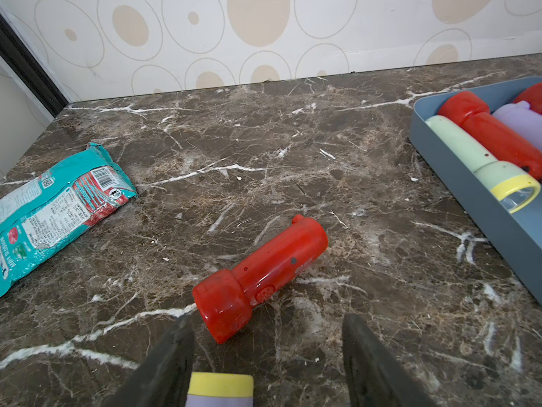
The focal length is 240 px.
Q: How far do I need to slide sideways to line up with the loose lilac flashlight at [220, 389] (centimetres)? Tell me briefly.
A: Probably 2.9 centimeters to the left.
Q: How far do I need to slide sideways to line up with the loose red flashlight at [261, 271] (centimetres)? Tell me briefly.
A: Probably 0.5 centimeters to the left.
Q: Find how much the loose lilac flashlight at [220, 389] is above or below the end effector axis, per the wrist camera. (Unit: centimetres) Answer in a sentence.
A: The loose lilac flashlight at [220, 389] is 7.6 centimeters down.
Q: How far away along the pointing direction is the loose lilac flashlight at [220, 389] from the gripper fingertips (centimetres)? Tell me briefly.
A: 1.6 centimeters more.
Q: After a 4.4 centimeters push forward along its pointing axis, is the end effector still shy of the loose red flashlight at [261, 271]? Answer yes or no.
A: Yes
